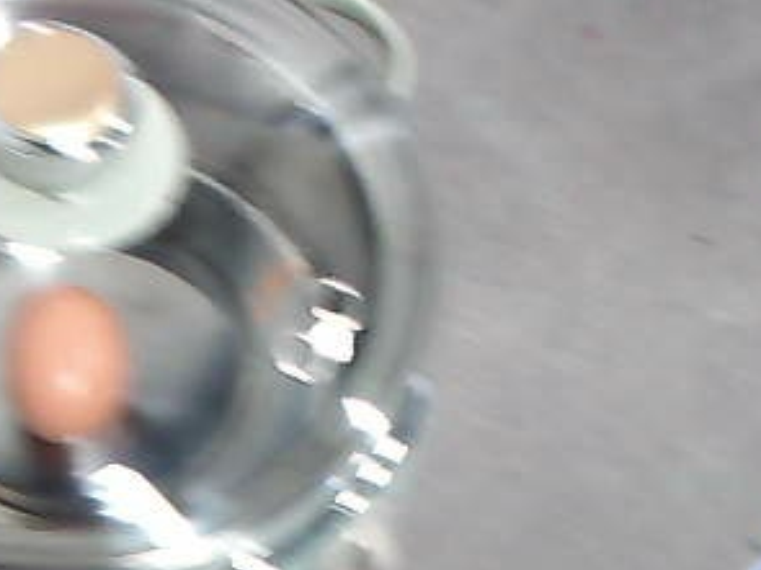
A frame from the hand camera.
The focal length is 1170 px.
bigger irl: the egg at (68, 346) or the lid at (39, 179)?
lid
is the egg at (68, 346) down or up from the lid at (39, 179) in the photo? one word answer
down
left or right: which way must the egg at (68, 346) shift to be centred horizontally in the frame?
right
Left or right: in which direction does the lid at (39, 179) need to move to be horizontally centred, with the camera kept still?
right
